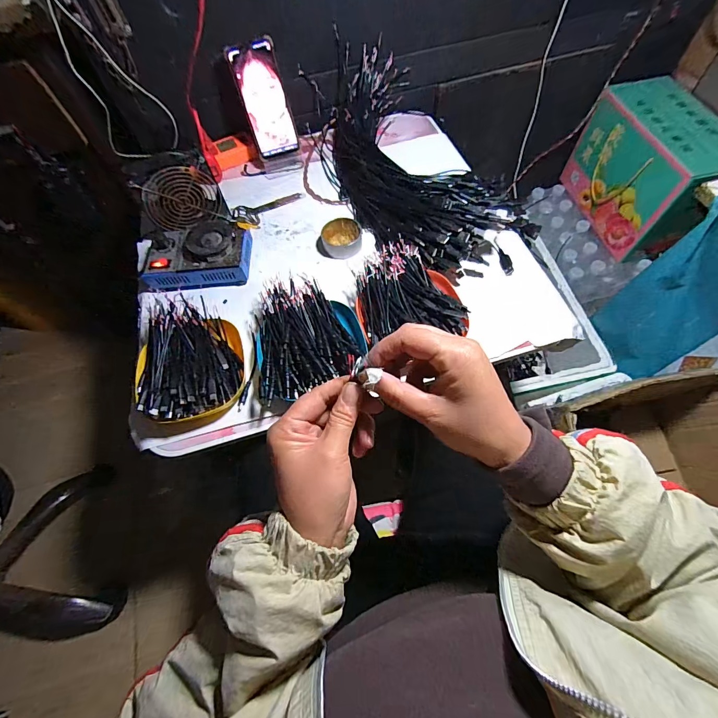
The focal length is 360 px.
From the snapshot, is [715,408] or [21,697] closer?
[715,408]

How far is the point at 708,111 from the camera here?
745 millimetres

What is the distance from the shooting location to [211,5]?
1.816ft

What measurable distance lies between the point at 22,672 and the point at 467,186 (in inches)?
51.24

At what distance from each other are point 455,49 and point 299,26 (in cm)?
29.2

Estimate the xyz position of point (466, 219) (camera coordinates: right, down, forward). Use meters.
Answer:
(0.152, -0.197, 0.507)

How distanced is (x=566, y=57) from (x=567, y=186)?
32.7cm

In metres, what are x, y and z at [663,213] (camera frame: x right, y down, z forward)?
(0.634, -0.302, 0.745)

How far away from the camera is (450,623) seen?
249mm

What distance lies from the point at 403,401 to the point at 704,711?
20.0 centimetres

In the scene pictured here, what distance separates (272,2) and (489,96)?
451 mm

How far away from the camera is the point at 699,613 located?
0.661 feet

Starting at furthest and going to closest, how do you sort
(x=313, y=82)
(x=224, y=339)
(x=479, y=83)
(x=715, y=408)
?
(x=479, y=83)
(x=313, y=82)
(x=715, y=408)
(x=224, y=339)

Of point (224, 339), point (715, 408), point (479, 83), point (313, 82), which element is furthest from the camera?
point (479, 83)

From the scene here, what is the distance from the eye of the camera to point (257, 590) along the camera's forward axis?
0.225 m

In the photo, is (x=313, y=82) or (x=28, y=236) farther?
(x=28, y=236)

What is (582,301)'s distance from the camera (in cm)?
87.8

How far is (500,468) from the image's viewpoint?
0.255 meters

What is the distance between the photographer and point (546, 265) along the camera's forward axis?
0.885 meters

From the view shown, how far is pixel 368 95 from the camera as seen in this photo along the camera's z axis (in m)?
0.673

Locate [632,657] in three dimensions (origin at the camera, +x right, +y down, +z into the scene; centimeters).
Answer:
(14.7, 16.0, 19.2)

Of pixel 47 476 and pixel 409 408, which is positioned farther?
pixel 47 476

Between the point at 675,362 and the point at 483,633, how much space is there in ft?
2.346
